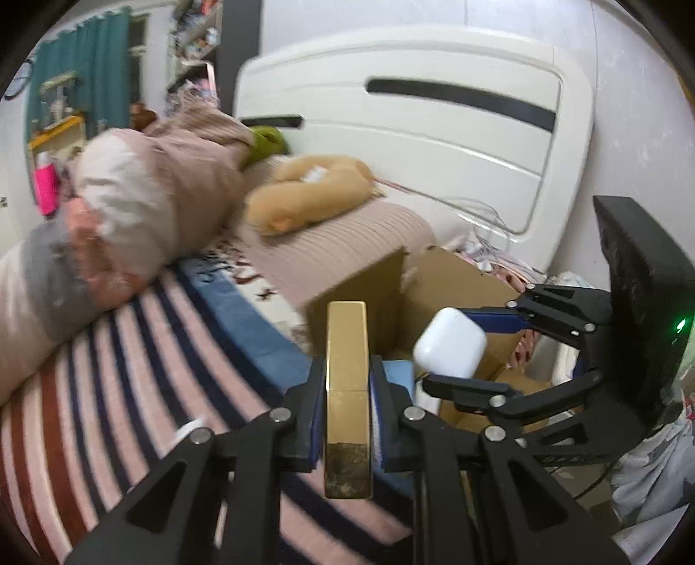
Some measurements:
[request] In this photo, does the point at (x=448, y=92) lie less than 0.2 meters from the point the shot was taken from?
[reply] No.
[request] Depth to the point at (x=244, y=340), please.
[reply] 0.405 meters.
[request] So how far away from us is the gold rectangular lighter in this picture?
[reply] 0.102 meters.
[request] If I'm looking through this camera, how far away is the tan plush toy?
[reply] 0.493 meters.
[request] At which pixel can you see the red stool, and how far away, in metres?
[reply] I can't tell, because I don't see any red stool.
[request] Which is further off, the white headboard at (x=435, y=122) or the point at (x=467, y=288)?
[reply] The white headboard at (x=435, y=122).
